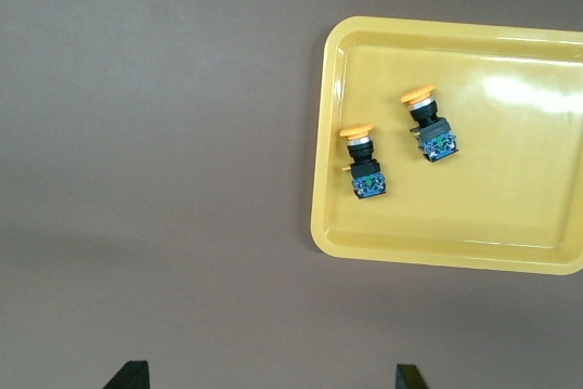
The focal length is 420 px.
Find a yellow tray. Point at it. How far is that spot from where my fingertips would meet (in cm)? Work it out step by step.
Where the fingertips would meet: at (276, 373), depth ≈ 16.4 cm
Yellow tray: at (518, 208), depth ≈ 50.1 cm
Ahead = object depth - fingertip depth = 50.1 - 16.4 = 33.7 cm
Right of the fingertips ≈ 26.9 cm
Down from the fingertips ≈ -7.4 cm
Distance = √(ahead² + right² + down²) = √(33.7² + 26.9² + (-7.4)²) = 43.7 cm
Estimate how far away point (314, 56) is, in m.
0.47
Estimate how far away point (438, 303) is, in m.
0.53
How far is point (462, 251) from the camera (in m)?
0.50
